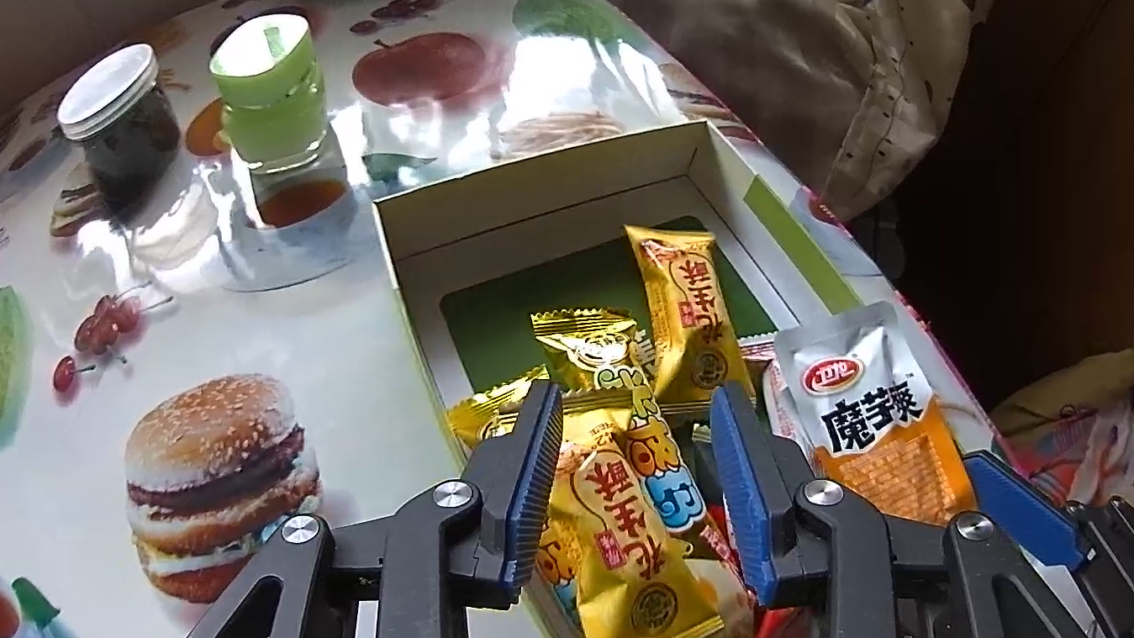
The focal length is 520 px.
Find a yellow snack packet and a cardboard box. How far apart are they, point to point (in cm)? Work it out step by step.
Yellow snack packet: pixel (586, 343), depth ≈ 17.0 cm
Cardboard box: pixel (488, 225), depth ≈ 20.1 cm
Difference across the image ≈ 5.9 cm
Depth difference = 20.1 - 17.0 = 3.1 cm
Straight-line distance = sqrt(difference across the image^2 + depth difference^2) = sqrt(5.9^2 + 3.1^2) = 6.7 cm
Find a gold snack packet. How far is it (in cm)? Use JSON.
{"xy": [698, 354], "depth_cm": 17.4}
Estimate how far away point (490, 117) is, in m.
0.255
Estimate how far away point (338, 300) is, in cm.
17.9
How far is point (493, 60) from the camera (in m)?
0.286
